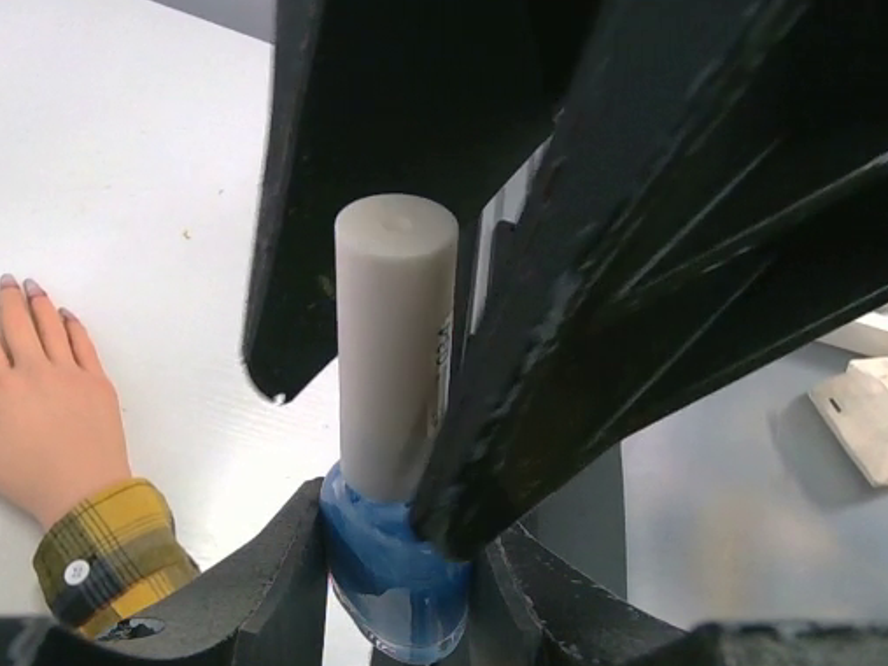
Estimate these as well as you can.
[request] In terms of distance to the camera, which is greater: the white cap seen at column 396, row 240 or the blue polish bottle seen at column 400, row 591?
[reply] The blue polish bottle, it's more distant.
